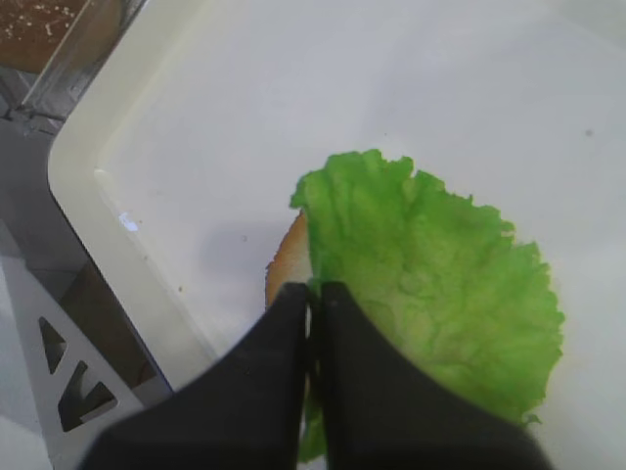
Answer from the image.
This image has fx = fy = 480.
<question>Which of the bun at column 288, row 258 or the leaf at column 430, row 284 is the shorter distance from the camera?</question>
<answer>The leaf</answer>
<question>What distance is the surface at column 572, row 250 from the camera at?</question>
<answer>Approximately 6.8 inches</answer>
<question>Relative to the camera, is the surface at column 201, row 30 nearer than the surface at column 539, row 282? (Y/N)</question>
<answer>N</answer>
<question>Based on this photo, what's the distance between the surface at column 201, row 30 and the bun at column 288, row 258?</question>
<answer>Approximately 6.2 inches</answer>
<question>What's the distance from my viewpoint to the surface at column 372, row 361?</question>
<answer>Approximately 3.1 inches</answer>
